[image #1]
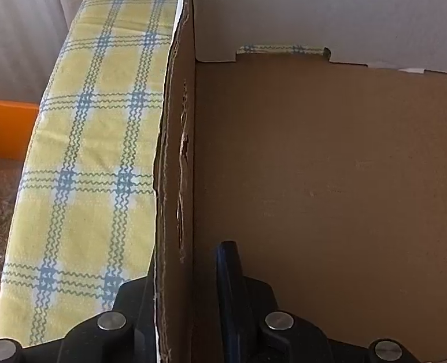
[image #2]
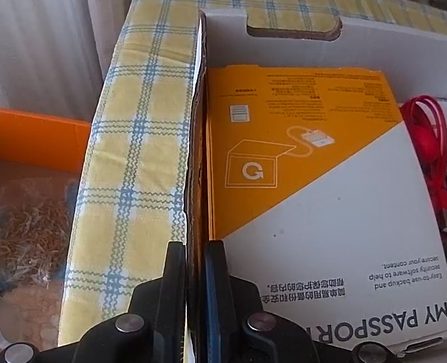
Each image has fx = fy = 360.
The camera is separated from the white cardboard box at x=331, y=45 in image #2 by 18.3 centimetres.
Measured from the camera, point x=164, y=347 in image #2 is 7.4 centimetres away.
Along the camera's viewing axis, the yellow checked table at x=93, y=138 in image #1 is 16.6 centimetres out.
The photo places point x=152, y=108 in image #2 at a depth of 21.5 centimetres.
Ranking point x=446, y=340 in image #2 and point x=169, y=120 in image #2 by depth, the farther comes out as point x=169, y=120 in image #2.
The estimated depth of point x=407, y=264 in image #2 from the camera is 13.1 centimetres.
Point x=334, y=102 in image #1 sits 17.2 centimetres from the camera.
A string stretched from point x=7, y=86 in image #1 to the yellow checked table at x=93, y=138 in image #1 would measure 28.2 centimetres.
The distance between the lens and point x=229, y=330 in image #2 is 8.0 centimetres.
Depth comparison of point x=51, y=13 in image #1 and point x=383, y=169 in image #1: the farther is point x=51, y=13 in image #1.
